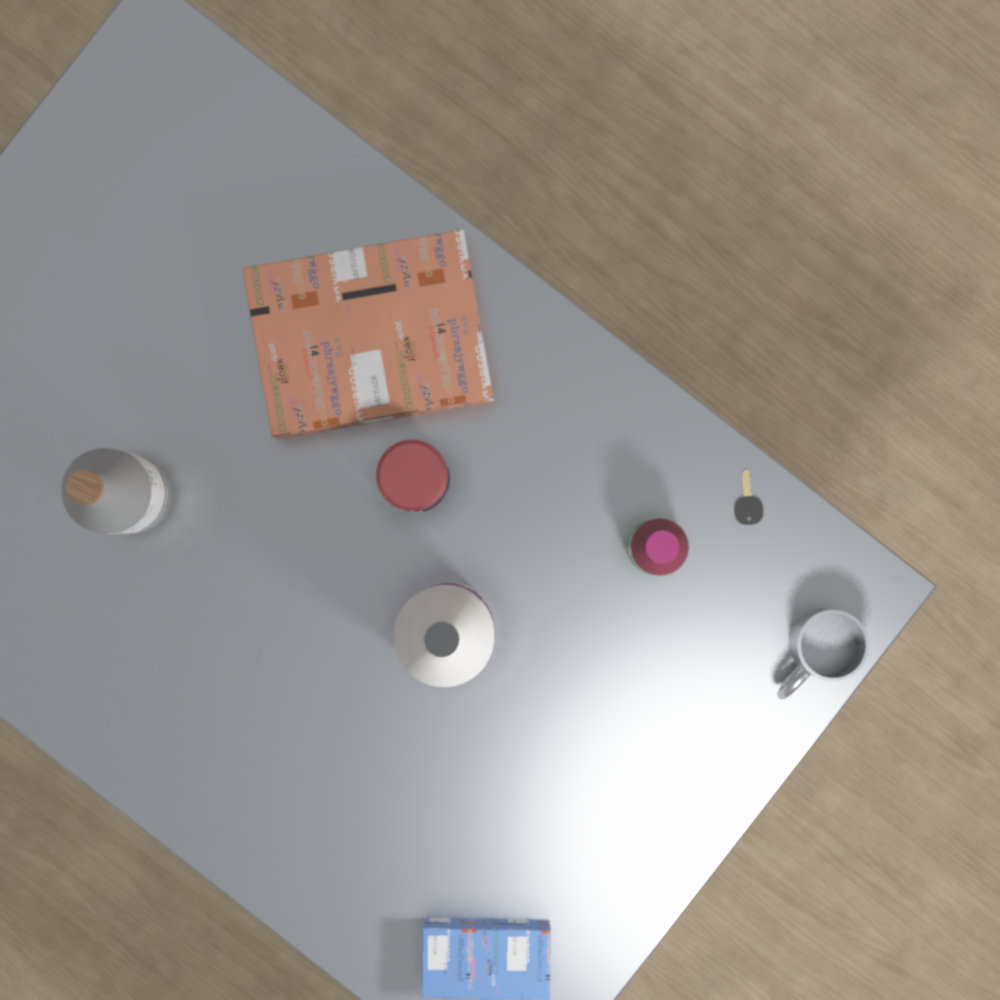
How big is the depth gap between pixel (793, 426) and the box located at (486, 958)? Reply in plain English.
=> Compared with the box located at (486, 958), pixel (793, 426) is farther from the lens by 0.78 m.
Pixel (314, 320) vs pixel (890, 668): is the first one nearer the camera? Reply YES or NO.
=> YES
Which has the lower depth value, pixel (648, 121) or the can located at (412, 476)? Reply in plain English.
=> Between pixel (648, 121) and the can located at (412, 476), the one closer to the camera is the can located at (412, 476).
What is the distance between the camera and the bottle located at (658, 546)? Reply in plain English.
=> The bottle located at (658, 546) appears at a camera distance of 2.44 m.
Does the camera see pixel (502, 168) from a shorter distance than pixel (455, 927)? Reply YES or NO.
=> NO
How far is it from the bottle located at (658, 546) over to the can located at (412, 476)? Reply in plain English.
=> The estimated distance from the can located at (412, 476) to the bottle located at (658, 546) is 0.23 m.
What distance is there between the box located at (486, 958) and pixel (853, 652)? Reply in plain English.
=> The box located at (486, 958) and pixel (853, 652) are 0.46 m apart.
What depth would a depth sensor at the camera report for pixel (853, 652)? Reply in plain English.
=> Pixel (853, 652) sits 2.56 m from the camera.
